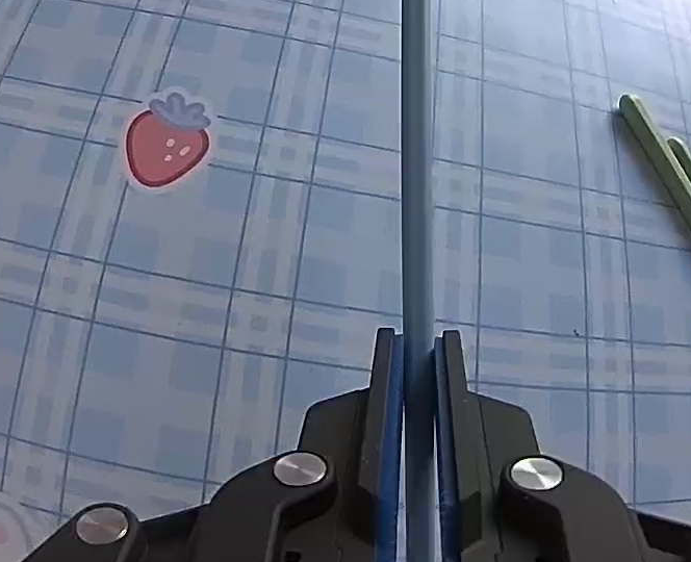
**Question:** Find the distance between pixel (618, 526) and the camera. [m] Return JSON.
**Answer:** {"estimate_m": 0.069}

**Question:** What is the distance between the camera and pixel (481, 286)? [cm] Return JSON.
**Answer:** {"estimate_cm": 17.9}

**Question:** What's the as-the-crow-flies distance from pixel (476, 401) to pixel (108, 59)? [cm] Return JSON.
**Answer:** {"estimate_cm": 15.0}

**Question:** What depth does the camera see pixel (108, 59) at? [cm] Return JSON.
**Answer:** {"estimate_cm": 17.9}

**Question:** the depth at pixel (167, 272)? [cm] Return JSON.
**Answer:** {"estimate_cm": 16.3}

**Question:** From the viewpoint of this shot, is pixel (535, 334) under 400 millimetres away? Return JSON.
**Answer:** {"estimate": true}

